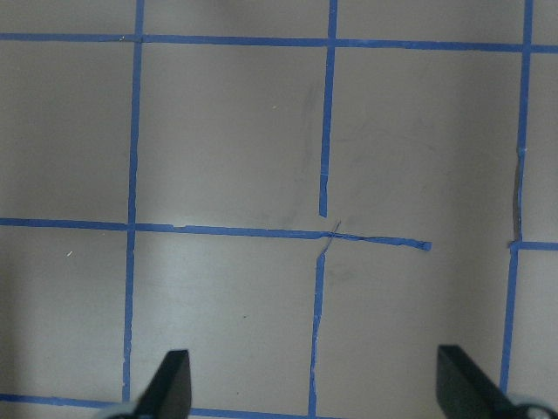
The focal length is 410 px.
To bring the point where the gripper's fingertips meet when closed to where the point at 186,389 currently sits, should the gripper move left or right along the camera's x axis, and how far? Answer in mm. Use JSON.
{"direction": "left", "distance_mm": 45}

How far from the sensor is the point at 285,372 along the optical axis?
0.523 meters

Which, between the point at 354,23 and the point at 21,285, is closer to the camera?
the point at 354,23

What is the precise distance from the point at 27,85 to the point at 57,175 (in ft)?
0.401

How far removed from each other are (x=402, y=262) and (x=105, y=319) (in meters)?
0.392

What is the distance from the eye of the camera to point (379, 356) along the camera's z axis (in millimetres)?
516

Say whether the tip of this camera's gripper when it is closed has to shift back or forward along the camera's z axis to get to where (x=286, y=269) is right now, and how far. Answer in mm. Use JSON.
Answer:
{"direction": "forward", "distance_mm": 356}

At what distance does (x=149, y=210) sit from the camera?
52.1cm

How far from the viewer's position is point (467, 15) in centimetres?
49.1

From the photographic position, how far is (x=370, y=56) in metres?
0.499

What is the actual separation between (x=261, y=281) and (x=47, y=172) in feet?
1.025

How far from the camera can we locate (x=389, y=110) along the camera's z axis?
501 mm

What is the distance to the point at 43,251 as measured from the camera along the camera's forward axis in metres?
0.530

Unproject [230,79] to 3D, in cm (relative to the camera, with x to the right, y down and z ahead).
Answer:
(-6.2, -16.4, 50.8)

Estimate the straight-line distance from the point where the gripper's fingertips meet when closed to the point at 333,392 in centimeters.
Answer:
40.5

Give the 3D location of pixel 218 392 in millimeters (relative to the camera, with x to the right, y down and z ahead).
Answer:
(-80, 237, 528)

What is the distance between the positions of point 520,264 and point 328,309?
0.245 metres

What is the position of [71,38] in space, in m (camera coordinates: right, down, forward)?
(-0.267, -0.220, 0.515)

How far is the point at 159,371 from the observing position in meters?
0.128

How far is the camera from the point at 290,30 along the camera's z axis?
0.502 meters

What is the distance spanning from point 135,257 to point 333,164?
0.921 feet

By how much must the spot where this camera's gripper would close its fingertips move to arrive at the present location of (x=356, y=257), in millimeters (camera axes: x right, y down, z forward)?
(84, 1, 351)

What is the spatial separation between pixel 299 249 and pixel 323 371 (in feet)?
0.528
